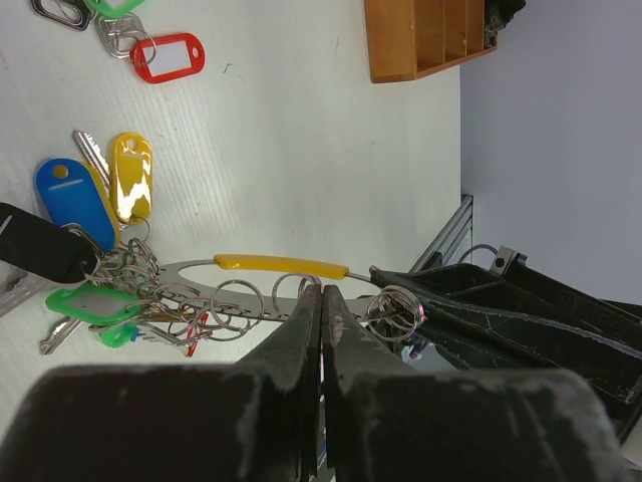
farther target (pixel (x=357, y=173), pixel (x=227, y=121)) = pixel (x=357, y=173)
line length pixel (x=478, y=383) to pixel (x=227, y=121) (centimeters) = 25.7
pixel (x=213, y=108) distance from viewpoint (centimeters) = 24.8
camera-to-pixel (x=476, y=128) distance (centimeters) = 72.1
